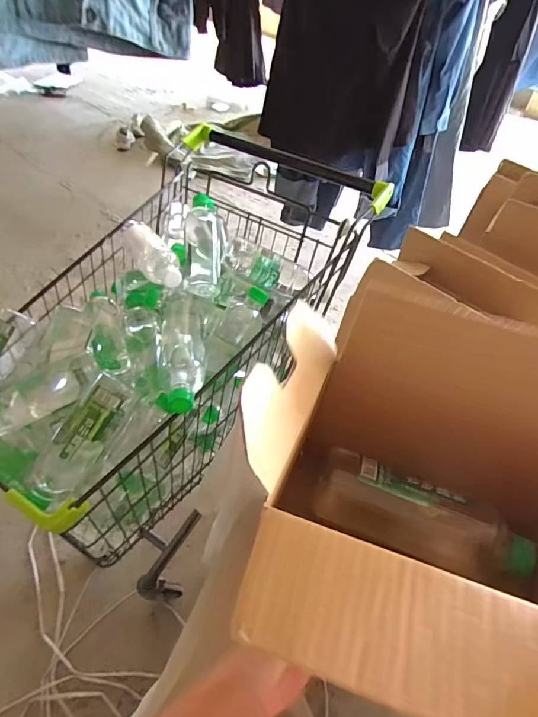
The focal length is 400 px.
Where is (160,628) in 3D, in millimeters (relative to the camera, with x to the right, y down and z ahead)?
(-283, 706, 1044)

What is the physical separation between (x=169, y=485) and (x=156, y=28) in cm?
83.6

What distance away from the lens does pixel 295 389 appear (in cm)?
24.7

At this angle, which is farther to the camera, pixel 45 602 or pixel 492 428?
pixel 45 602

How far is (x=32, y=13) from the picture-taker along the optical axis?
63.0 centimetres

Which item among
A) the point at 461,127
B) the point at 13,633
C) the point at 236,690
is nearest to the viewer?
the point at 236,690

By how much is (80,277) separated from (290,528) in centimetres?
68.1

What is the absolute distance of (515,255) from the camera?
70.2 centimetres

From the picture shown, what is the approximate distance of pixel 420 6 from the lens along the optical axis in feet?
3.697

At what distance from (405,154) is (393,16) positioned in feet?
1.438

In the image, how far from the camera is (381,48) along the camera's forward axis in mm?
1216

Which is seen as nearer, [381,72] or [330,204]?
[381,72]

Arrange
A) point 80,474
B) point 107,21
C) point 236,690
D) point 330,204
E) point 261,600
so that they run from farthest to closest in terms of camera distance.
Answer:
point 330,204 > point 107,21 > point 80,474 > point 236,690 > point 261,600

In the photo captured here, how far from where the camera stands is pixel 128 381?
65.6 centimetres

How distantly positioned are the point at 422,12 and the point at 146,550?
68.87 inches

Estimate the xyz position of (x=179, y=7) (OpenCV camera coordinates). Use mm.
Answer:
(-170, -670, 762)

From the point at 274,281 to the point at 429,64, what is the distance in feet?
3.551

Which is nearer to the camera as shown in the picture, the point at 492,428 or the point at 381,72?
the point at 492,428

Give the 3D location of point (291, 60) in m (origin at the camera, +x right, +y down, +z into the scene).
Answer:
(0.077, -0.999, 1.339)

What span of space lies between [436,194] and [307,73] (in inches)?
30.63

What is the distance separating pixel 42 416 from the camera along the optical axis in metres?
0.594

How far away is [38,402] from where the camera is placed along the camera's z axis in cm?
58.1

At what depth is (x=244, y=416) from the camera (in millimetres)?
205
